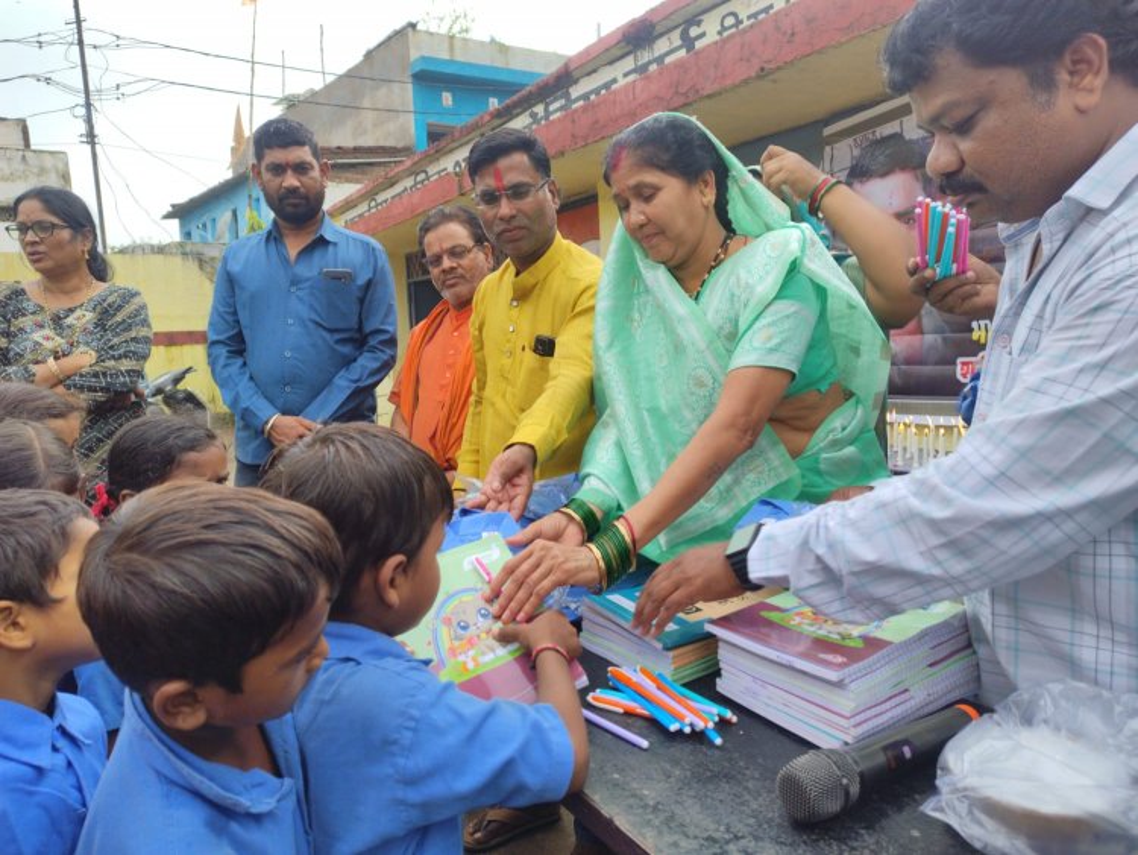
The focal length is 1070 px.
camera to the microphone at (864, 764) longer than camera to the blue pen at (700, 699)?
no
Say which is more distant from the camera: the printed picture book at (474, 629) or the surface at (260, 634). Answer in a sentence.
The printed picture book at (474, 629) is further.
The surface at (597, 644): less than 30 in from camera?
no
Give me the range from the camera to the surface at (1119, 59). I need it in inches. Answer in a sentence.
The camera is 40.6 in from the surface at (1119, 59).
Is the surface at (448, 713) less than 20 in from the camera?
no
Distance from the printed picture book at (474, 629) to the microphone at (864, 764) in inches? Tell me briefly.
Roughly 19.2 in in a straight line.
